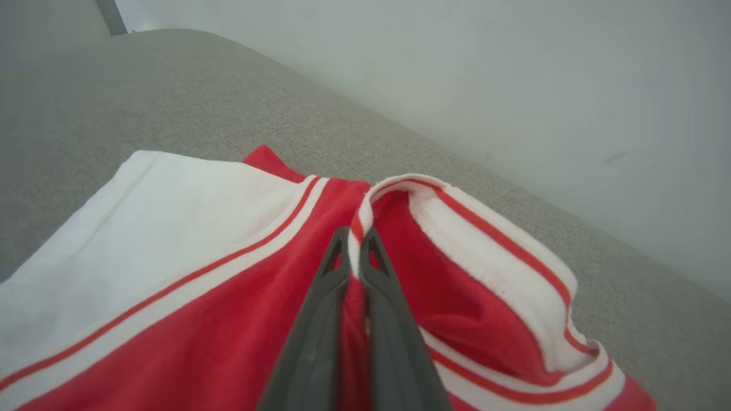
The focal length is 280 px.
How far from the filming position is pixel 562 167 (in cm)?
32.0

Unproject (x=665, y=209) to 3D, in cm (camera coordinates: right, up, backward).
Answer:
(30.6, 2.0, -27.7)

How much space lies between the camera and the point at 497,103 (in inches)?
12.87

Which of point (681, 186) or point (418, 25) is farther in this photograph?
point (418, 25)

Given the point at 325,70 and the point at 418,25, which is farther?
the point at 325,70

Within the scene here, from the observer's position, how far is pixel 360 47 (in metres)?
0.395

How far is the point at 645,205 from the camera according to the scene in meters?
0.287

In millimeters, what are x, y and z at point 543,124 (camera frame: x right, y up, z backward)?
(196, 116, -309)

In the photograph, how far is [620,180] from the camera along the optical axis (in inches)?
11.42

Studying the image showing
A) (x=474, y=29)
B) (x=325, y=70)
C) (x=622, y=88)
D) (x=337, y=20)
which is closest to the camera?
(x=622, y=88)

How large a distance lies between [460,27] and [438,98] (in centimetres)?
8.0

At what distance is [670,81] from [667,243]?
0.549 feet

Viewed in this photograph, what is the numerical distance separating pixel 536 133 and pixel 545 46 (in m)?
0.088

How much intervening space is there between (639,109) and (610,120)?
2.4 cm

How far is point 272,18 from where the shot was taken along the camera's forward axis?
1.507 ft

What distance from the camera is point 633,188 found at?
0.938 feet

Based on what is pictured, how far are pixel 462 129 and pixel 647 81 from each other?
0.180 m

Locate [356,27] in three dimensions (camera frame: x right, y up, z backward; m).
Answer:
(-0.015, 0.278, -0.382)

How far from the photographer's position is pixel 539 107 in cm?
30.3

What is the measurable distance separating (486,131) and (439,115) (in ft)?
0.215

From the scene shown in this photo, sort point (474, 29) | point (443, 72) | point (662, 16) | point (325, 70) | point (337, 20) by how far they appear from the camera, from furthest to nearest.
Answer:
point (325, 70), point (337, 20), point (443, 72), point (474, 29), point (662, 16)

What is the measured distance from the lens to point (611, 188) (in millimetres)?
299

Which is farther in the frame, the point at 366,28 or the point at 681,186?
the point at 366,28
